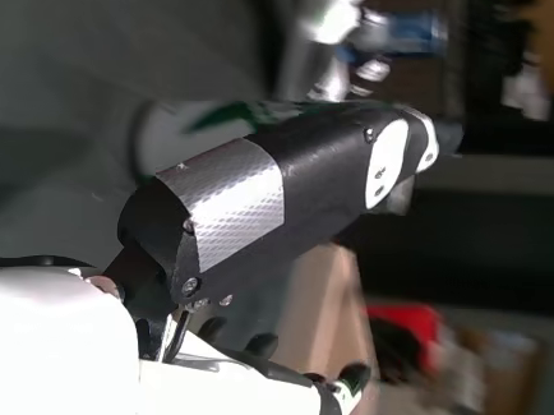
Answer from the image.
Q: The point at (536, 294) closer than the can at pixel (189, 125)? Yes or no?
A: no
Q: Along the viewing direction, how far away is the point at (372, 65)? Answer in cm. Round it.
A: about 49 cm
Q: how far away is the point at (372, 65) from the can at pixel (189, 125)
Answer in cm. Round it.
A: about 29 cm
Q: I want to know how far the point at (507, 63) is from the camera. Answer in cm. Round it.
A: about 255 cm
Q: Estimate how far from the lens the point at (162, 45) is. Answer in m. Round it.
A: about 0.28 m
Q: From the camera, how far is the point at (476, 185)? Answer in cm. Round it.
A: about 282 cm
